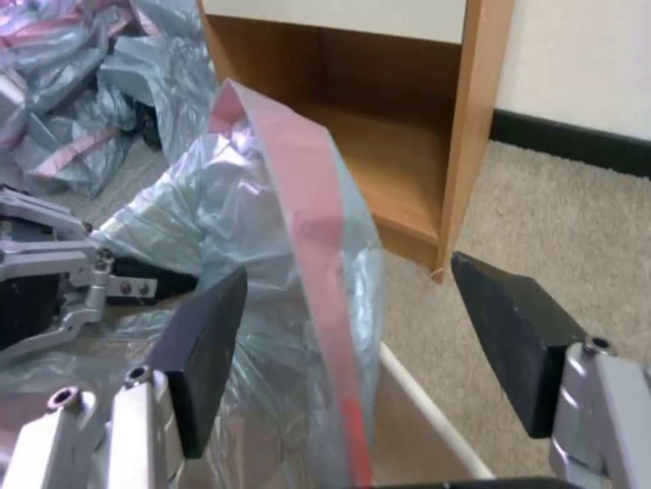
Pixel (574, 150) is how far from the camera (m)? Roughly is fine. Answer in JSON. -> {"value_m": 0.61}
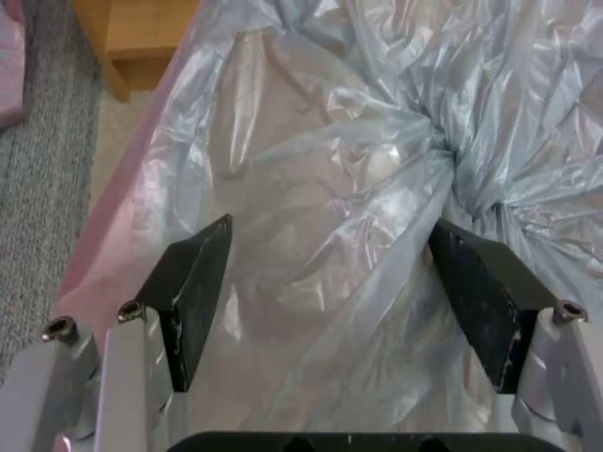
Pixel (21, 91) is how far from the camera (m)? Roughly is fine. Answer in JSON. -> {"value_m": 0.39}
